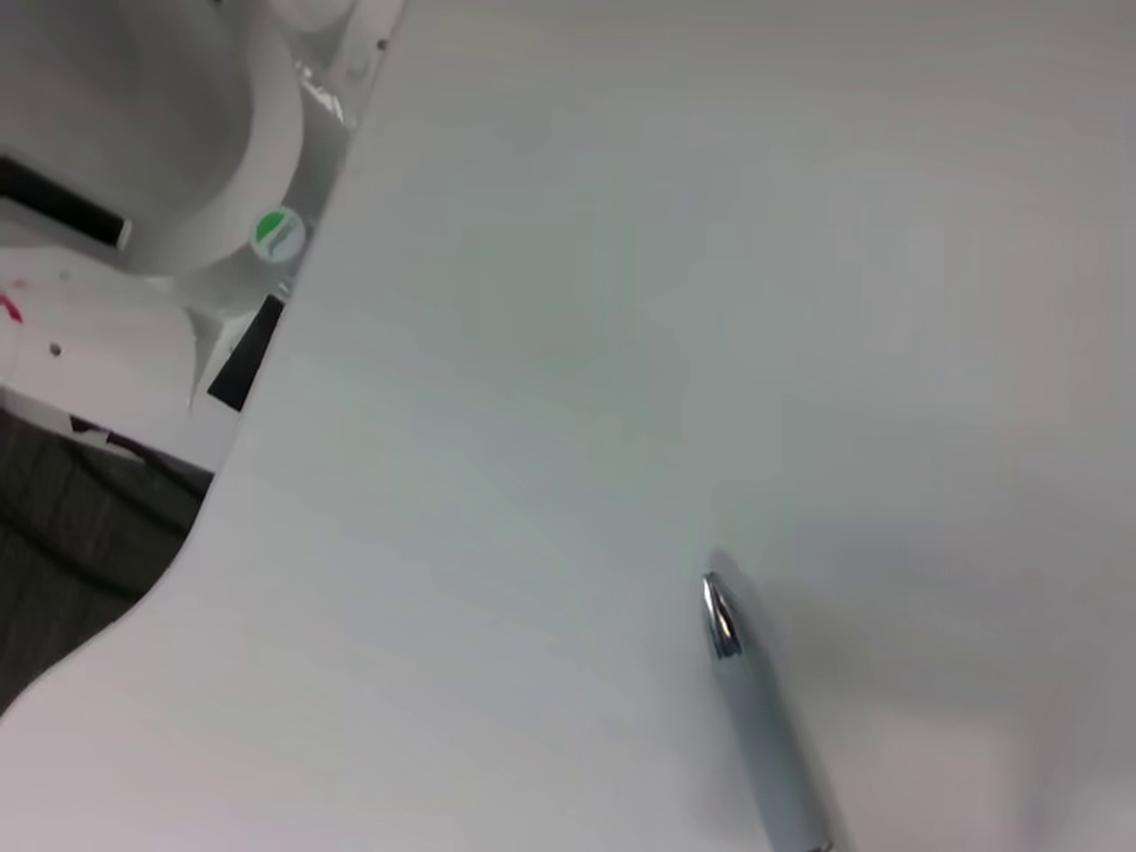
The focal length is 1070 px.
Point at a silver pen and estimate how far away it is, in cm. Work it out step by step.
Pixel: (790, 806)
Endpoints: (733, 722), (785, 706)
Apparent size = √((785 - 733)² + (722 - 706)²) = 54 px
Physical size ≈ 1.1 cm
Distance from the camera = focal length × physical size / apparent size = 1070 × 1.1 / 54 = 21.8 cm
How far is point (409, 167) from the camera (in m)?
0.23
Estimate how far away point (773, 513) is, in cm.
22.0
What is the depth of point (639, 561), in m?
0.22
